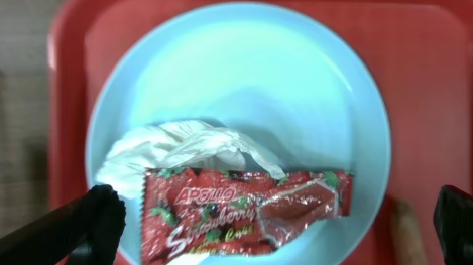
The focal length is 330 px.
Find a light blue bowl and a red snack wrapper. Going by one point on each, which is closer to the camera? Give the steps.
Light blue bowl: pixel (241, 65), depth ≈ 21.3 cm
Red snack wrapper: pixel (216, 212), depth ≈ 18.1 cm
Compare the depths: 18.1 < 21.3
Closer to the camera: red snack wrapper
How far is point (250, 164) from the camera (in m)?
0.20
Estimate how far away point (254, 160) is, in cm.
20.8
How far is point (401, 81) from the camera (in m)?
0.24
